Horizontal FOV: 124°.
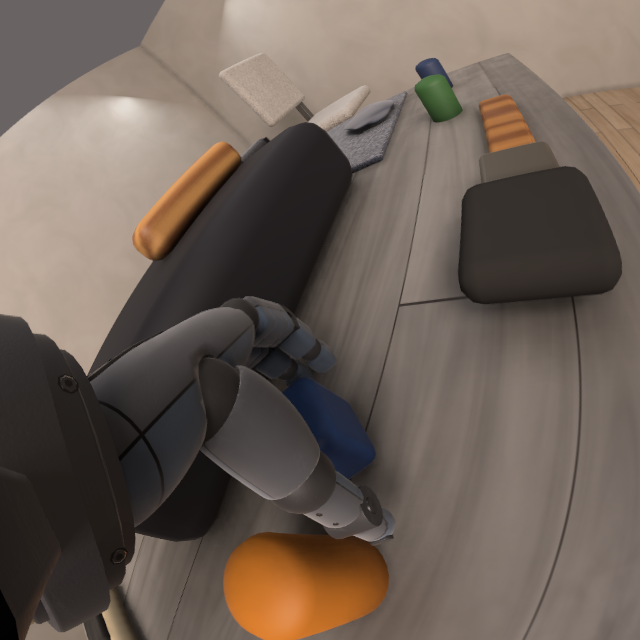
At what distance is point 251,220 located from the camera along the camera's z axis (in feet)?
0.763

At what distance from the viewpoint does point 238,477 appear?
0.232 ft

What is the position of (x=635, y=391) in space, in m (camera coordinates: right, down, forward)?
(0.145, 0.033, 0.077)

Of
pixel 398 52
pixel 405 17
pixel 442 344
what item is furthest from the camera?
pixel 398 52

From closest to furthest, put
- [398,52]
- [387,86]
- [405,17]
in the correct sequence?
[405,17]
[398,52]
[387,86]

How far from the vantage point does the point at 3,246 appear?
1.082 meters

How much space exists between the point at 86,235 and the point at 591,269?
7.684ft

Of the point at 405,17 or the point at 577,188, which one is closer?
the point at 577,188

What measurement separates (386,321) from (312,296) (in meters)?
0.100

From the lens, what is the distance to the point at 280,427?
0.236ft

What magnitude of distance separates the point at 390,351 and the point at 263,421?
136mm

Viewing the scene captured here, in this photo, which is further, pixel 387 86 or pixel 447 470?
pixel 387 86

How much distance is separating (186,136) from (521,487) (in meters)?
2.953

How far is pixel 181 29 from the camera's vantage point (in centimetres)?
149.5

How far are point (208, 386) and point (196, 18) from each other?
3.064 metres

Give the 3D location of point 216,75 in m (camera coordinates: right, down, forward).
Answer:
(-0.946, -2.234, 1.938)

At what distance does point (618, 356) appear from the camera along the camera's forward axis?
9.1 cm

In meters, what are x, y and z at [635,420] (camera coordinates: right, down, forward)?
(0.140, 0.045, 0.072)

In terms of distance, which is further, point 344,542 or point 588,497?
point 344,542

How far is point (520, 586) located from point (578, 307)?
0.464ft

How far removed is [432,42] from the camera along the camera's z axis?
50.85 inches

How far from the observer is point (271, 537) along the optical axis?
0.096m

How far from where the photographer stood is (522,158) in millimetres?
147
